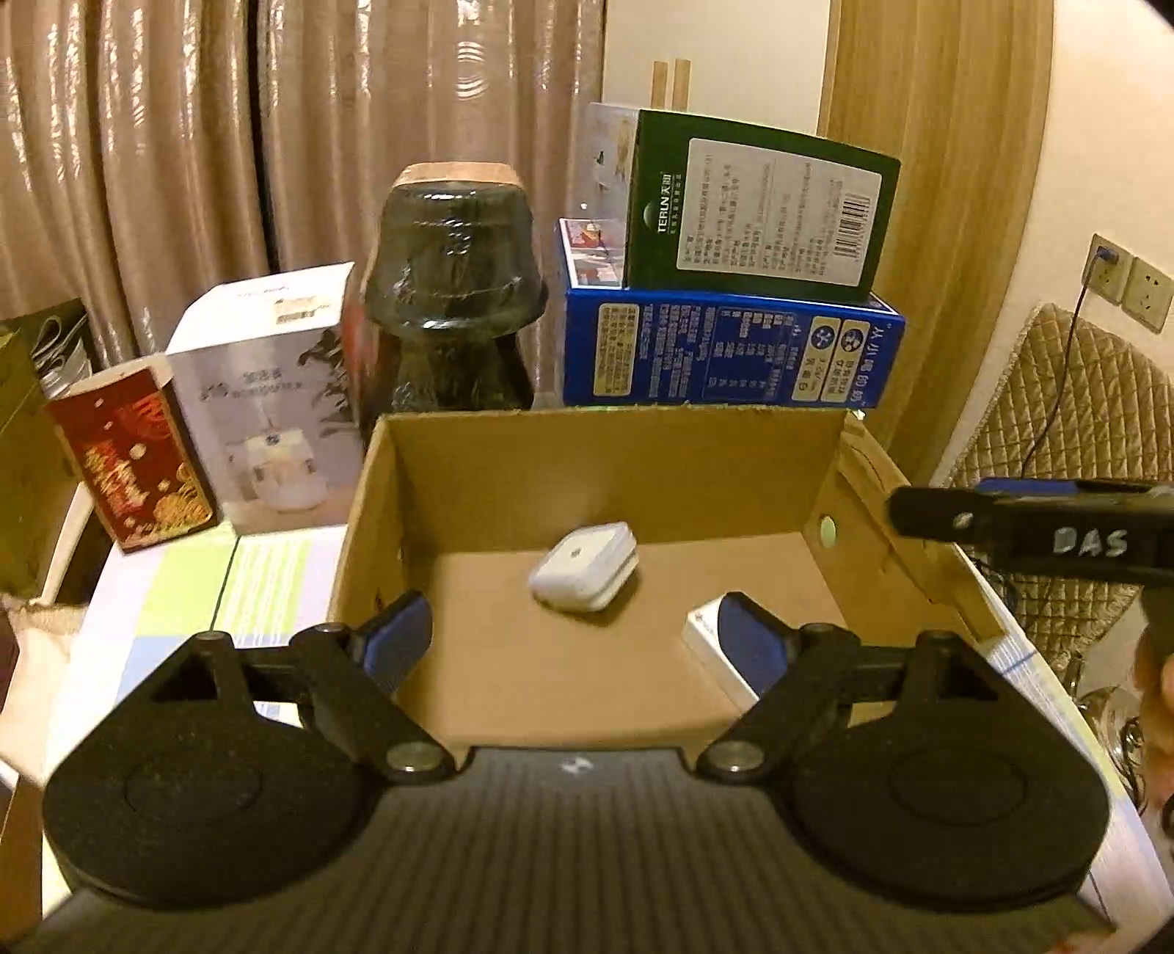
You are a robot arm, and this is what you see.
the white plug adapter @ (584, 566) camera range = 35.2 cm
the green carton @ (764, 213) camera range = 32.9 cm
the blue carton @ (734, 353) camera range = 39.0 cm
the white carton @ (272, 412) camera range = 34.5 cm
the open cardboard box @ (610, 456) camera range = 36.7 cm
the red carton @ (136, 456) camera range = 32.1 cm
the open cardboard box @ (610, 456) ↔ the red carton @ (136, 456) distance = 36.3 cm
